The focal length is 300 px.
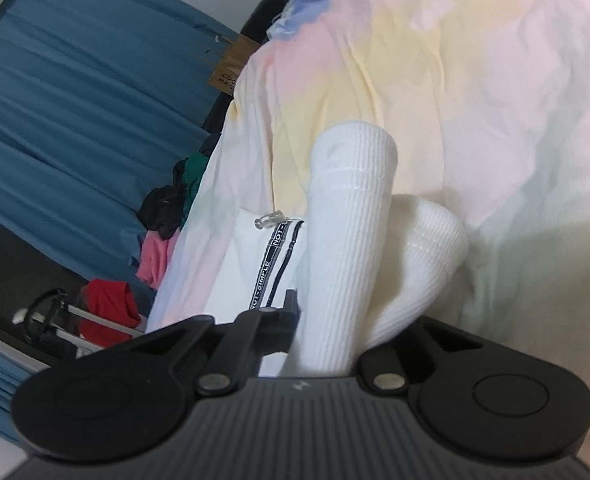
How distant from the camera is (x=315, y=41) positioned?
1.144ft

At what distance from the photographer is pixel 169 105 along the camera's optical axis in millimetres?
1405

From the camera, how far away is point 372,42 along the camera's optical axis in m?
0.241

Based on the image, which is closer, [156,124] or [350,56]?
[350,56]

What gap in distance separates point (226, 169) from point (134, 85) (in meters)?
1.344

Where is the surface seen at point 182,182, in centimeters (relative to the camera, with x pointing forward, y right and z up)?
(117.8, -47.2, 23.6)

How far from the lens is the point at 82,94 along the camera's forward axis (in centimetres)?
116.8

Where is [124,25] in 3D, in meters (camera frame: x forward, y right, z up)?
(1.177, -0.997, 1.209)

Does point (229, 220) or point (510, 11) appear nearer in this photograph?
point (510, 11)

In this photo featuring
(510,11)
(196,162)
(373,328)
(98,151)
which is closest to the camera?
(373,328)

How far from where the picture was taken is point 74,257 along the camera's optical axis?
123.6 centimetres

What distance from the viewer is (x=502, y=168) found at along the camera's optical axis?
113 mm

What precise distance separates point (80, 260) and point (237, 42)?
1343 mm

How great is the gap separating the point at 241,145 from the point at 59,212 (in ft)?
4.475

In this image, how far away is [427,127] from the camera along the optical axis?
6.38 inches

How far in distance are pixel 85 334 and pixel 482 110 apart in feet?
4.847

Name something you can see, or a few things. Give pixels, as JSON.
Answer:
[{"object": "striped leg", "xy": [273, 256]}]

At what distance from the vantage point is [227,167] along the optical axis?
17.93 inches
